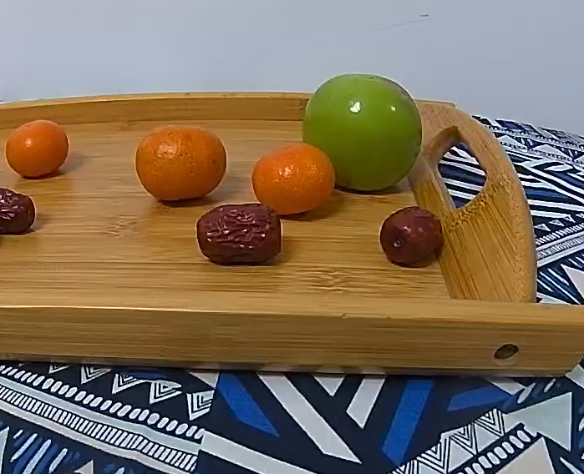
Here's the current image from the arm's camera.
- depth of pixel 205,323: 17.8 cm.
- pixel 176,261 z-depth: 23.6 cm.
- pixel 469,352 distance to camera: 18.2 cm.
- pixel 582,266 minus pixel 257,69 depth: -30.1 cm.
